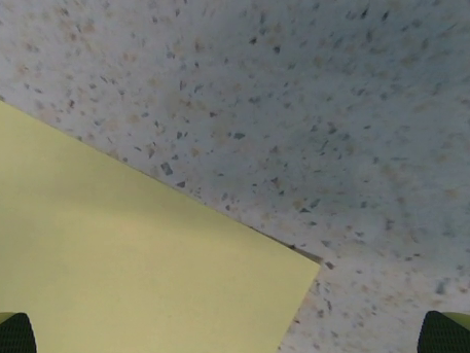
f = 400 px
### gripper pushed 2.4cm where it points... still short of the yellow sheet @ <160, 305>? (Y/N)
Y

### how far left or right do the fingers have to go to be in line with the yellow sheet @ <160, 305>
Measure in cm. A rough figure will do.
2cm to the left

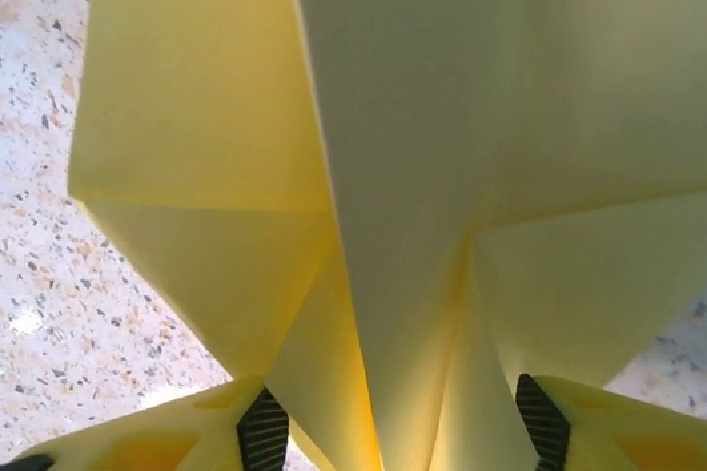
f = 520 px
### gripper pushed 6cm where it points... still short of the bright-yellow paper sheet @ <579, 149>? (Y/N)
N

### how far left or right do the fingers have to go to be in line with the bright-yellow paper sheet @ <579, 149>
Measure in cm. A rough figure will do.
4cm to the right

